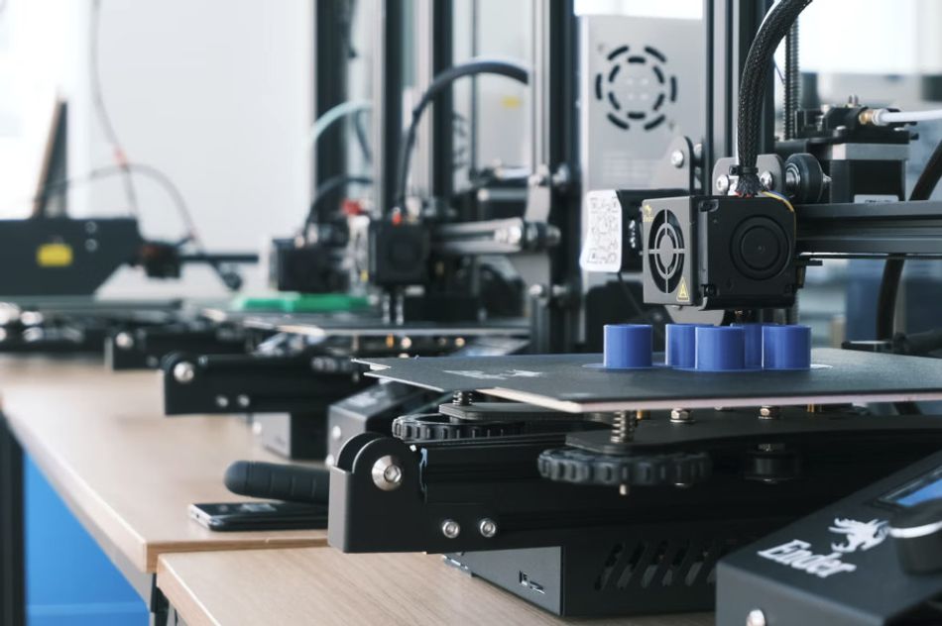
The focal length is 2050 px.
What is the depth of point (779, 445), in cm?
90.9
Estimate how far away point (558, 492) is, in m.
0.918
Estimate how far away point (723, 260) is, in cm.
94.8
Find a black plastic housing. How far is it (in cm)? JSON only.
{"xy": [719, 252], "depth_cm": 94.7}
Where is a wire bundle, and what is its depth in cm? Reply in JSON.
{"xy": [434, 91], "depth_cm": 160.2}
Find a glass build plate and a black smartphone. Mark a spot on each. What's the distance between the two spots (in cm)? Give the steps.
Glass build plate: at (364, 324), depth ≈ 141.6 cm
Black smartphone: at (260, 515), depth ≈ 114.9 cm
Difference in the image plane ≈ 11.5 cm
Depth difference = 141.6 − 114.9 = 26.7 cm
Distance = √(difference in the image plane² + depth difference²) = √(11.5² + 26.7²) = 29.1 cm
